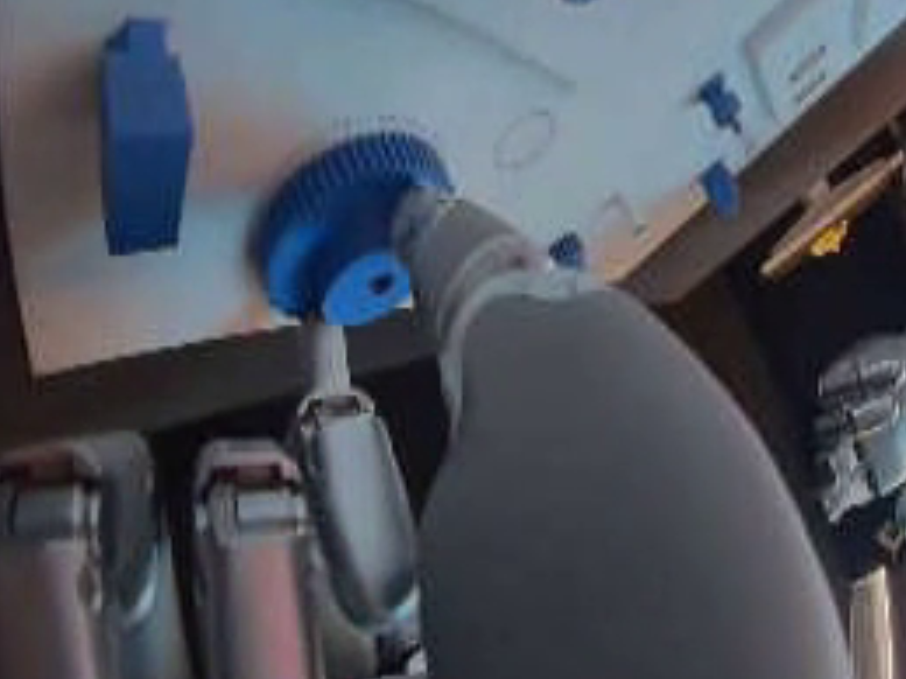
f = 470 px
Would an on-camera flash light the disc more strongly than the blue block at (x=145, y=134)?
no
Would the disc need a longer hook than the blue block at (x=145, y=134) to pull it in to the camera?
yes
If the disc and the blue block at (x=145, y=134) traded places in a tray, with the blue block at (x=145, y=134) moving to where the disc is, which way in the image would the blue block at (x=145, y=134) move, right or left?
right
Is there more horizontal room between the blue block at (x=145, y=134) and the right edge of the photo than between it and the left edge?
yes
